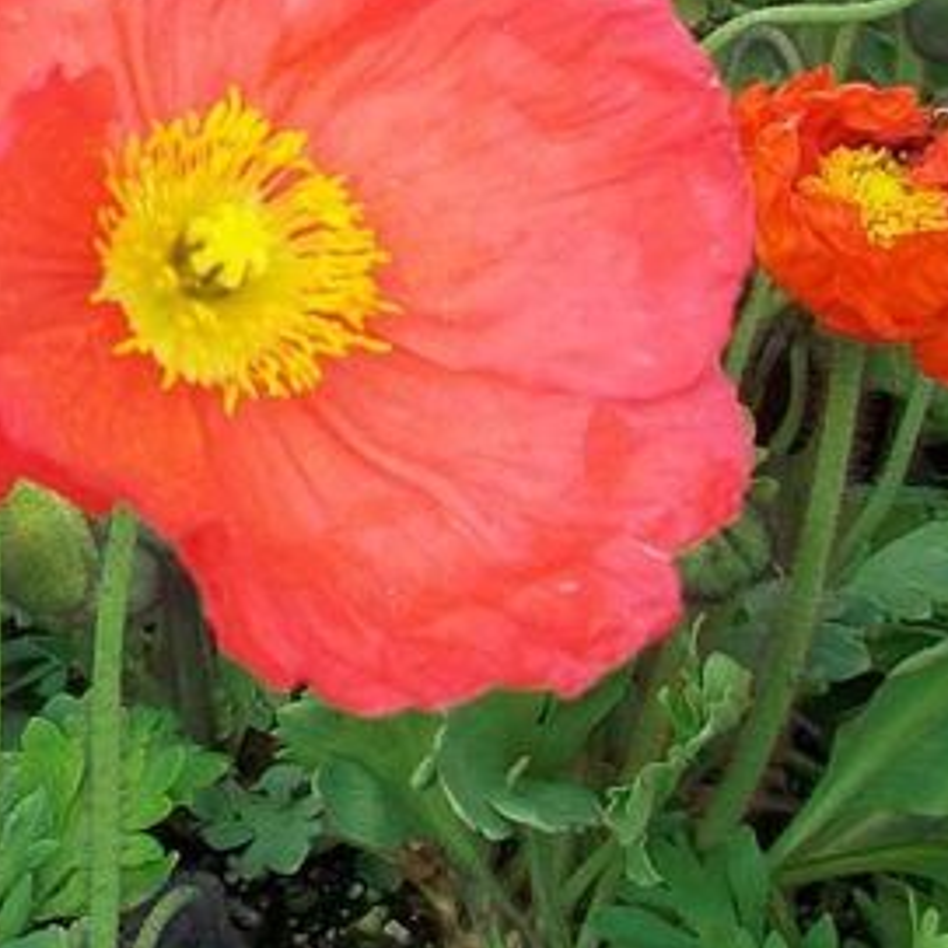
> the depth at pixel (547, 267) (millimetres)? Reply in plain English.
That's 438 mm.
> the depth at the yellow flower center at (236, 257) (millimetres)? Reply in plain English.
That's 429 mm.
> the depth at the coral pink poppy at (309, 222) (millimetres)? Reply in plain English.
That's 438 mm.
